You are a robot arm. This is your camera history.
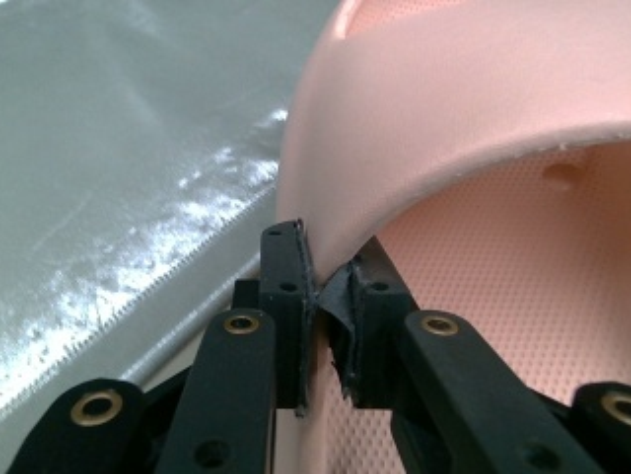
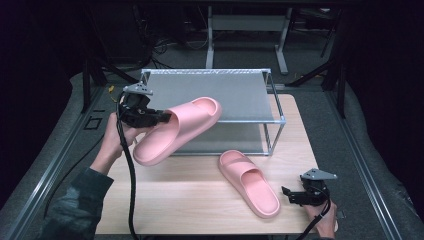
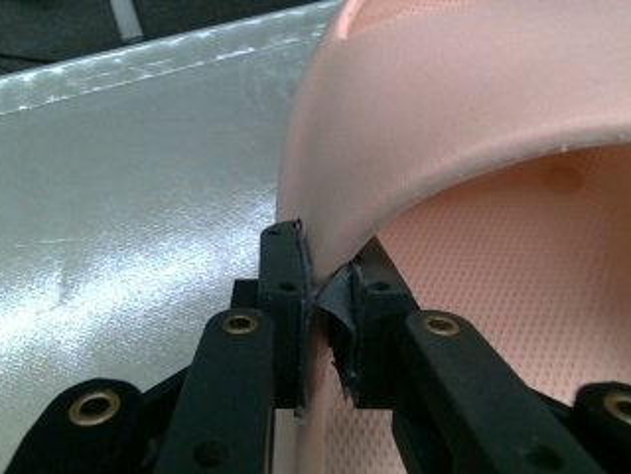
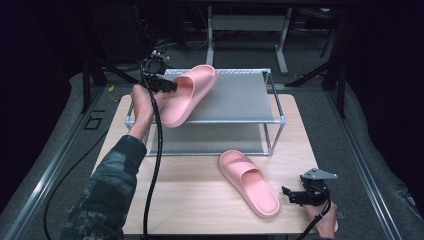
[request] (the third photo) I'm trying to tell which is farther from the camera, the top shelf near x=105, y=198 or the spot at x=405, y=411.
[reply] The top shelf near x=105, y=198 is farther.
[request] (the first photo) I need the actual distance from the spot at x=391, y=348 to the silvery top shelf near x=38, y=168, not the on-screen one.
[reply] I get 7.4in.
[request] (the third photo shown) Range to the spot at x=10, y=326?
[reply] 5.9in from the camera.
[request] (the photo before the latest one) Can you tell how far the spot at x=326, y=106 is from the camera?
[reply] The spot at x=326, y=106 sits about 4.3in away.
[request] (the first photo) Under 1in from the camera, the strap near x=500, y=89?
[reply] No
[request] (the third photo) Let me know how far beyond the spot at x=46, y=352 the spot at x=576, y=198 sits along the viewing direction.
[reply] The spot at x=576, y=198 is farther by 1.0in.
